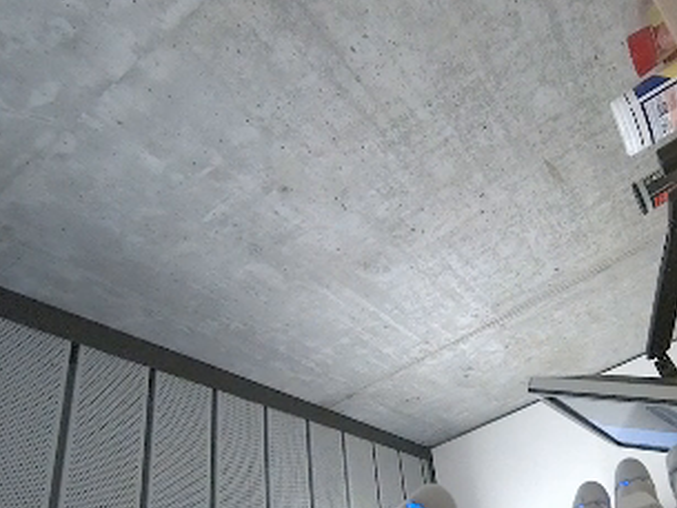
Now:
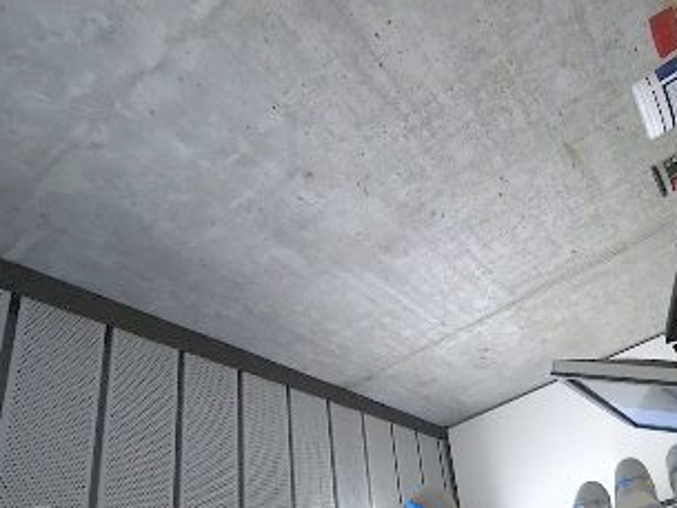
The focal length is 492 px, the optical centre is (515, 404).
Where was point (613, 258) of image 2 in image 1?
[596, 276]
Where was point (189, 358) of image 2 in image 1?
[160, 376]
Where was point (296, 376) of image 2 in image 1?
[274, 394]
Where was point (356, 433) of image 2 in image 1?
[336, 454]
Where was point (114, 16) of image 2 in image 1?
[78, 24]
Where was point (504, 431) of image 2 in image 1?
[488, 451]
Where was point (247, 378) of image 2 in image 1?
[223, 397]
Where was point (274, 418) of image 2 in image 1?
[250, 438]
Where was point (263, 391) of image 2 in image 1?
[240, 411]
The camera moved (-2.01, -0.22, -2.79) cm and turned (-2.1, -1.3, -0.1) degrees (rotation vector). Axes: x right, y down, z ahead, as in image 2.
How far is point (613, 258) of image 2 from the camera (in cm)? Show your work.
Same point in image 1: (596, 276)
Lens distortion: small, but non-square pixels can throw off triangulation
Depth by eye ≈ 178.4 cm
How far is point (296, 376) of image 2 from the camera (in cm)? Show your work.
Same point in image 1: (274, 394)
Lens distortion: small
Corrected for the turn = (274, 394) rotated by (2.1, 1.3, 0.1) degrees = (287, 376)
Shift in x = 287 - 296 = -9 px, too small to triangulate
Depth by eye ≈ 194.4 cm
